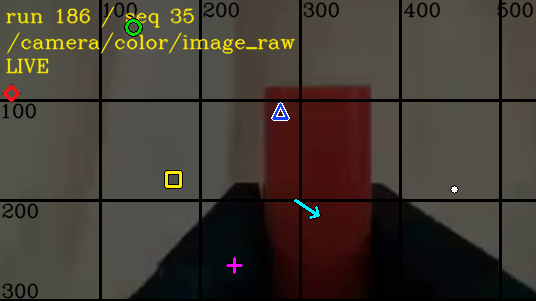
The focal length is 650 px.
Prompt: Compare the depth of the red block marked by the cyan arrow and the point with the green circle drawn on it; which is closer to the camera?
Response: red block marked by the cyan arrow

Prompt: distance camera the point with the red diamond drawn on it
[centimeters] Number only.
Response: 23

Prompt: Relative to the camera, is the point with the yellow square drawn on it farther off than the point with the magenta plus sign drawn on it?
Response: Yes

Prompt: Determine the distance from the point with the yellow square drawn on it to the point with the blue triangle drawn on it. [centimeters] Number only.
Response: 13

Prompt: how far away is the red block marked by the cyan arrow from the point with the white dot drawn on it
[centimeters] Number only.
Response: 14

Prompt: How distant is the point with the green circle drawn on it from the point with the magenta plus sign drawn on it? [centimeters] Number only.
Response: 19

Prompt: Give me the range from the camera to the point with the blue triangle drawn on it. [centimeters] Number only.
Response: 9

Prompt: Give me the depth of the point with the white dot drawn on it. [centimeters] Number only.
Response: 22

